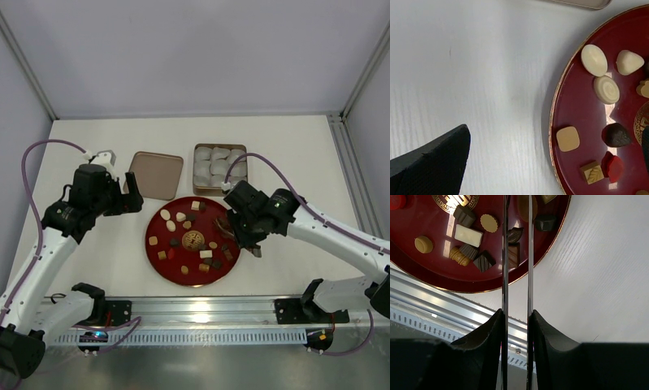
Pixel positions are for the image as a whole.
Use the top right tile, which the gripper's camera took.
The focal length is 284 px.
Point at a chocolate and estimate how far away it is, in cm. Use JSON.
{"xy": [595, 60], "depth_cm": 32.3}
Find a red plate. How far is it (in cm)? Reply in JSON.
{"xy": [575, 100], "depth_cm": 33.5}
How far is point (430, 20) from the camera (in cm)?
29.4
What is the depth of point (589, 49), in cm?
32.0
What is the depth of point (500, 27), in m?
0.313
